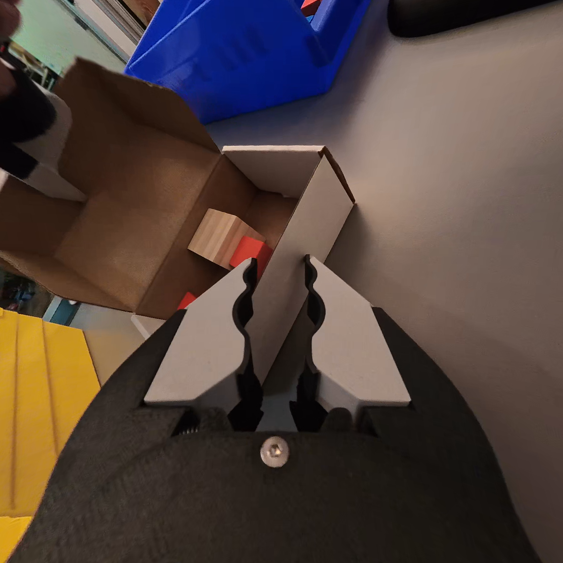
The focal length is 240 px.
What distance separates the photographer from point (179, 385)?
0.221 ft

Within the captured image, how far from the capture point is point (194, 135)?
0.638 ft

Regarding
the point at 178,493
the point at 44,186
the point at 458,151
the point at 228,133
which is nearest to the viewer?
the point at 178,493

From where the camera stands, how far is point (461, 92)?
157mm

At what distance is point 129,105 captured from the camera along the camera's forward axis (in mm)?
195

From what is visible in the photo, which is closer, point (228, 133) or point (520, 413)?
point (520, 413)

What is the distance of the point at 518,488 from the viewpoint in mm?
91

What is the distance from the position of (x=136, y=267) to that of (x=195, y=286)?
1.93 inches

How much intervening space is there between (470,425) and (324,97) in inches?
10.83

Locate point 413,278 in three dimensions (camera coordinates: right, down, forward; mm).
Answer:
(74, -2, 137)

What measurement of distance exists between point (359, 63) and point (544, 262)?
8.87 inches

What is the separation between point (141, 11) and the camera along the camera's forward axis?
2.07 m

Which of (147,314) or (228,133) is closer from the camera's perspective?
(147,314)

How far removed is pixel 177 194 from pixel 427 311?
20.0 cm

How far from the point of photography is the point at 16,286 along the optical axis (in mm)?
4154

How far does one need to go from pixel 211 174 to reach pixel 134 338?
21.1cm

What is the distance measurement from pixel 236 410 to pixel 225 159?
0.624 feet

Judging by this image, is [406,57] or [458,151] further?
[406,57]

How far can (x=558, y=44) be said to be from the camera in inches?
5.26

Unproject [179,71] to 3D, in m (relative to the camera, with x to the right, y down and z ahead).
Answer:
(-0.115, -0.237, 0.278)

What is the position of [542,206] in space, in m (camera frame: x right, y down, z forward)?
(0.123, -0.035, 0.115)

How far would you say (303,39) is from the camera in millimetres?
190

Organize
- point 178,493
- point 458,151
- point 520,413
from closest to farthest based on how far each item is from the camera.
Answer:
point 178,493, point 520,413, point 458,151
